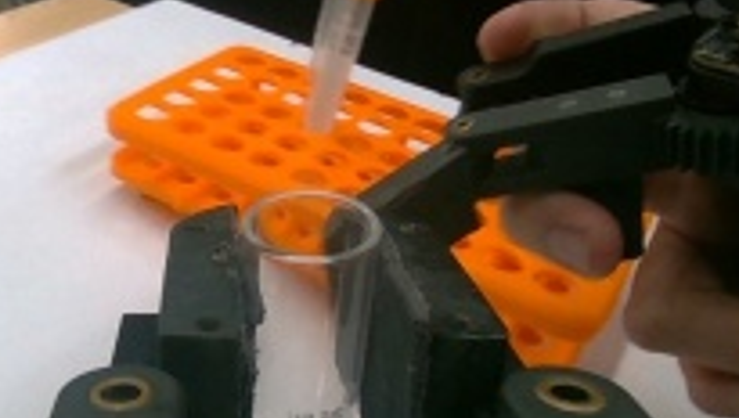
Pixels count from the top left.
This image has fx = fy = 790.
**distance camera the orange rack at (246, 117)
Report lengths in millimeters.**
393mm

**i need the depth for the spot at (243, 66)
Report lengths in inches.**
17.5in

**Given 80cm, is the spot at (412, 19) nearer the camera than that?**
No

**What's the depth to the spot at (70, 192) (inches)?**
15.3in

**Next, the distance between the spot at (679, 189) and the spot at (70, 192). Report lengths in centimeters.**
28.9cm

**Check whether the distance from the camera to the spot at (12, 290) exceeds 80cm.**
No

